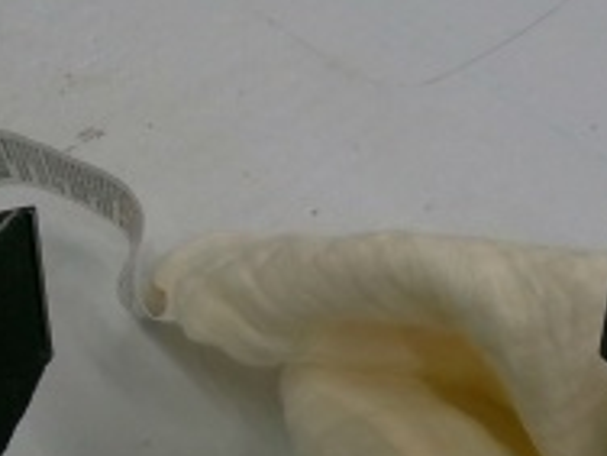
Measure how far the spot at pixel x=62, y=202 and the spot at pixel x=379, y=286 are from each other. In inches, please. I get 4.8 in.
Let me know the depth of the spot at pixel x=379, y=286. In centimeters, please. I'd estimate 13.7 cm.
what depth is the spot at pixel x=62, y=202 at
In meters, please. 0.215 m or so.
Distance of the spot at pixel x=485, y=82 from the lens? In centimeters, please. About 28.2 cm from the camera.
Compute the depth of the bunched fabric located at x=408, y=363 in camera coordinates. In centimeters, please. 14.6 cm.
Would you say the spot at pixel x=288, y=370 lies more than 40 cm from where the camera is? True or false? false
